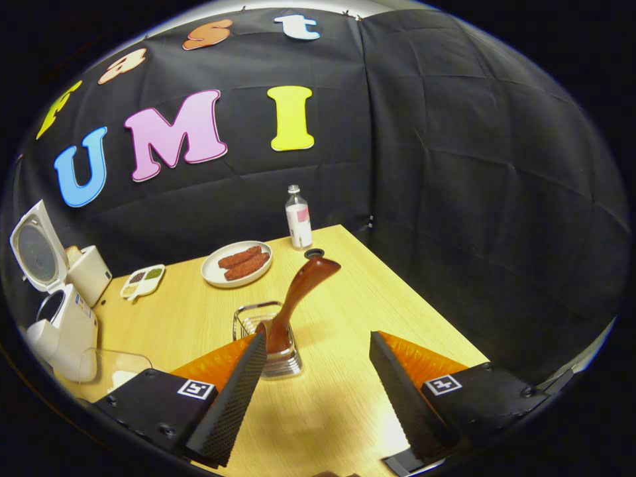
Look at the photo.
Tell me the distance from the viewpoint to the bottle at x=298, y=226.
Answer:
Close to 56.8cm.
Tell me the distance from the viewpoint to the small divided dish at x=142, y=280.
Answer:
Close to 46.9cm.
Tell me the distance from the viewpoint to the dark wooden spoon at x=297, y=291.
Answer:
Close to 20.6cm.
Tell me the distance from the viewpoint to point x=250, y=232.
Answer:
Close to 76.8cm.
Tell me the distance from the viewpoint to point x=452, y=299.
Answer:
Close to 71.3cm.
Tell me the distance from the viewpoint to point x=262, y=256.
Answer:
Close to 55.1cm.
